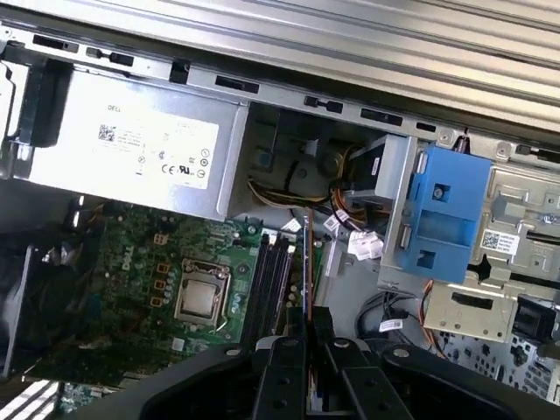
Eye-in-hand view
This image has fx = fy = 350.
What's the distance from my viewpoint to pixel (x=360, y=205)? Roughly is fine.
14 inches
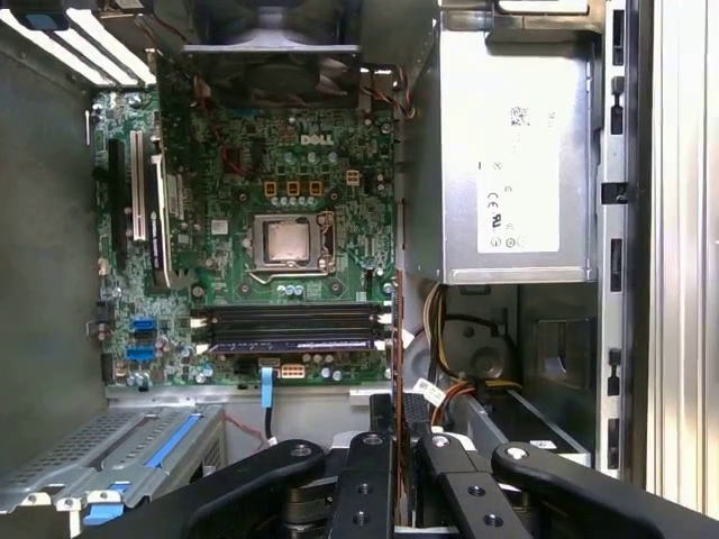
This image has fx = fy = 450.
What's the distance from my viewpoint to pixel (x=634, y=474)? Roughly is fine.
9 inches
